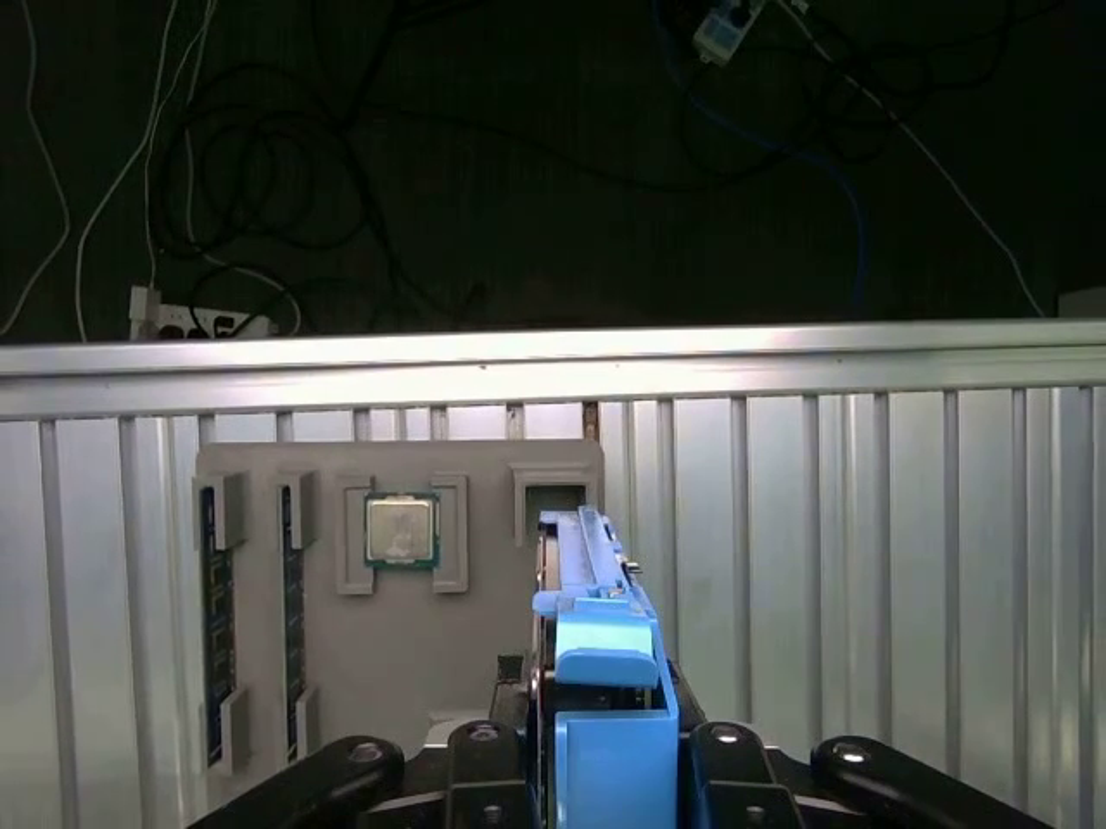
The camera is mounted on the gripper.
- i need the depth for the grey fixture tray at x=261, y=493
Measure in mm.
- 343 millimetres.
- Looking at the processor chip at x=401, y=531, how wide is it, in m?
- 0.036 metres.
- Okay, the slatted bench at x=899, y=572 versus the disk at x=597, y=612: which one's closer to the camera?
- The disk.
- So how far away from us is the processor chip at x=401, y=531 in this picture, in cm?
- 34.0 centimetres.
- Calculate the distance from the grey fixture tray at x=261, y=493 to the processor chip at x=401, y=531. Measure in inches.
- 2.9 inches.
